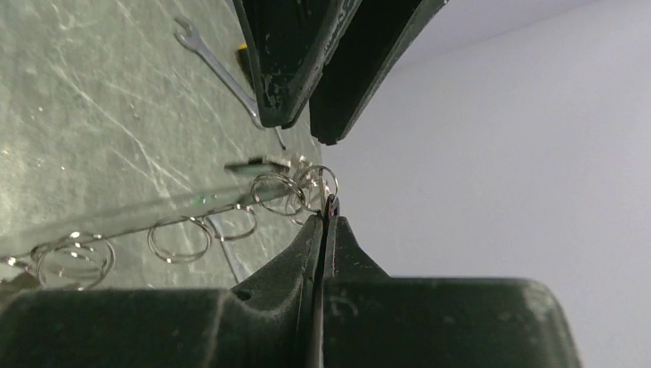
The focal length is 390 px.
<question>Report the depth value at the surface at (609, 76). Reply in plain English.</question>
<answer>The surface at (609, 76) has a depth from the camera of 70cm.</answer>
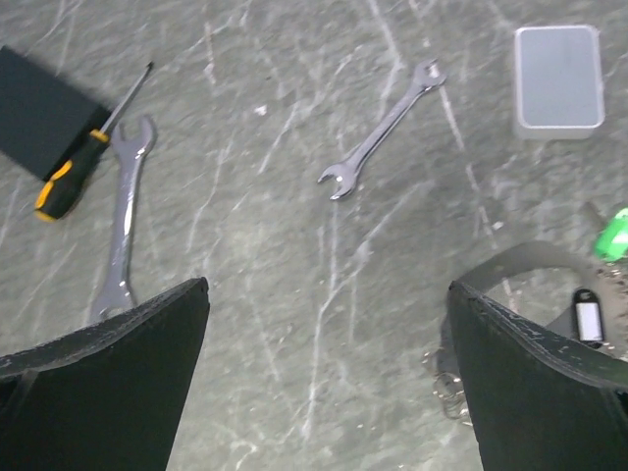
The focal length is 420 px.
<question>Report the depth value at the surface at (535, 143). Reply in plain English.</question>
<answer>The surface at (535, 143) has a depth from the camera of 37cm.</answer>
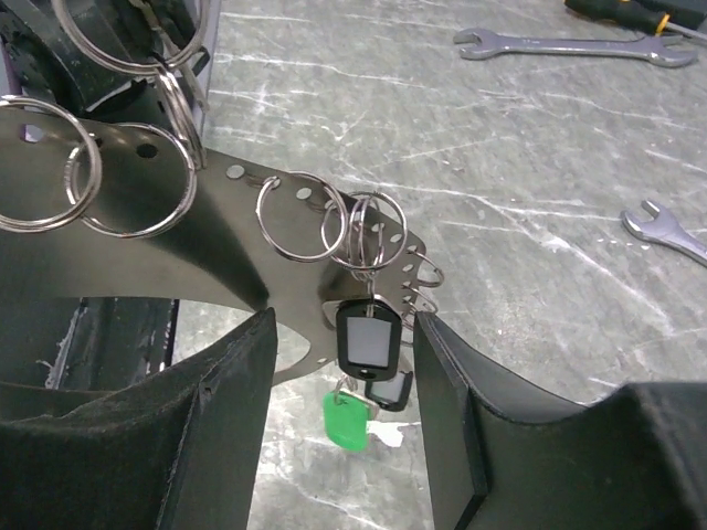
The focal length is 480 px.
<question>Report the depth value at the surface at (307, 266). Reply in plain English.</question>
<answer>The surface at (307, 266) has a depth from the camera of 15cm.</answer>
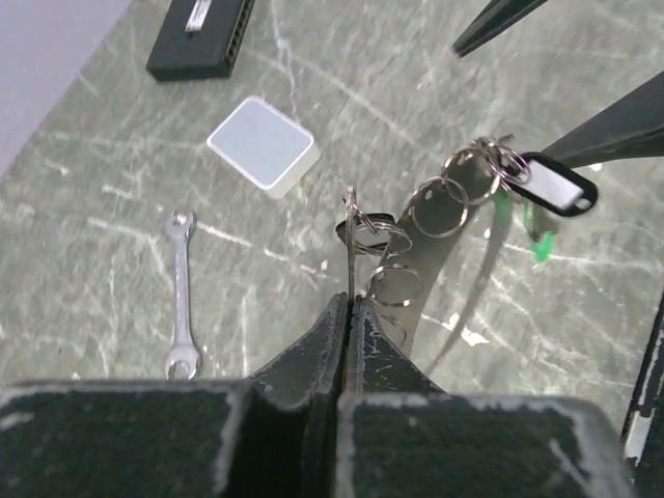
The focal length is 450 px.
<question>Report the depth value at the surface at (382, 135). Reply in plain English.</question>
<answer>The surface at (382, 135) has a depth from the camera of 43cm.</answer>
